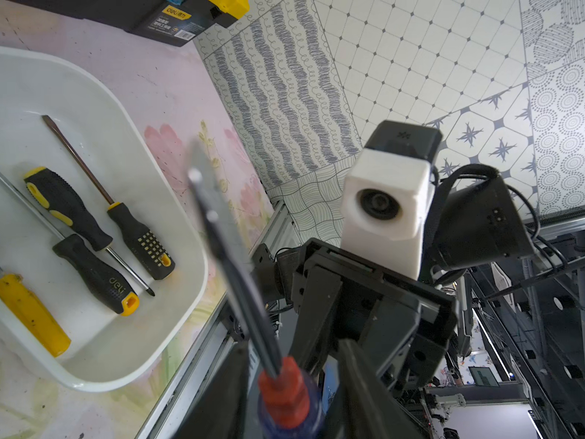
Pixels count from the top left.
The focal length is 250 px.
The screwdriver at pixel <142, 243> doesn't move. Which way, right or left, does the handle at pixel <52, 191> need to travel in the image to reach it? right
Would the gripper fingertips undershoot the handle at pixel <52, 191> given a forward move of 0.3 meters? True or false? false
